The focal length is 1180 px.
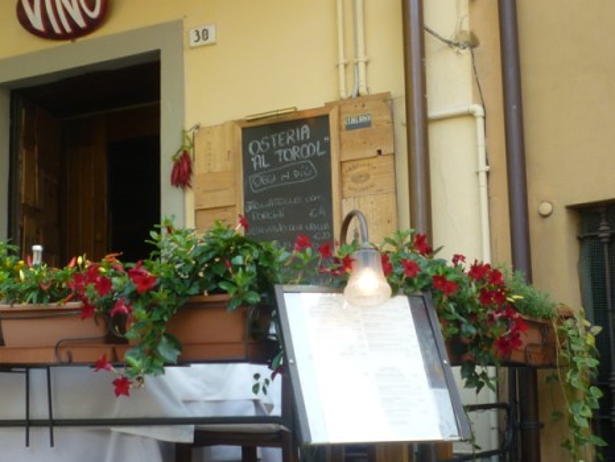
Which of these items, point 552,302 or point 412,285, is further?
point 552,302

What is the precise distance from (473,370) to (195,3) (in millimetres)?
3018

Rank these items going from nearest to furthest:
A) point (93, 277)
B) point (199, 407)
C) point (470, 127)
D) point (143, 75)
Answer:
1. point (93, 277)
2. point (199, 407)
3. point (470, 127)
4. point (143, 75)

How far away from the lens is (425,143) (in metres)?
5.65

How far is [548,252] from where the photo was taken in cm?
539

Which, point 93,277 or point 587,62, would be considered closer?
point 93,277

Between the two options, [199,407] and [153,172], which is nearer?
[199,407]

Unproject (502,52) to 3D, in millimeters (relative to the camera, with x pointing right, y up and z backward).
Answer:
(917, 843, -5532)

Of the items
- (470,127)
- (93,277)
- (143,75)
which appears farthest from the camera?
(143,75)

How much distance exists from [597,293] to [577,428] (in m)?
0.68

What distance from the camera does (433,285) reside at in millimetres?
4091

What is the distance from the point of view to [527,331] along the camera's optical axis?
4.63 meters

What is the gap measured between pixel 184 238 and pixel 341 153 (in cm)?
226

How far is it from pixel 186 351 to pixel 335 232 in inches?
91.0

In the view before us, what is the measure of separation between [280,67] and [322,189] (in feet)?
2.44

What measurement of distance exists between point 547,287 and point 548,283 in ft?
0.06

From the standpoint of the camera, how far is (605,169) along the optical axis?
5235 millimetres

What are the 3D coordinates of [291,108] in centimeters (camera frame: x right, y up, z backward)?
(-9, 64, -617)

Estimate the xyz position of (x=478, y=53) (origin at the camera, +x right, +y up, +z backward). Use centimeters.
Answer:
(82, 85, -564)

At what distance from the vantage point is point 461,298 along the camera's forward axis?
4.28m

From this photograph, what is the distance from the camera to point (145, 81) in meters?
8.44

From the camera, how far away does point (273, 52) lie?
6.31 metres

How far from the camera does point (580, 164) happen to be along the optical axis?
532 centimetres
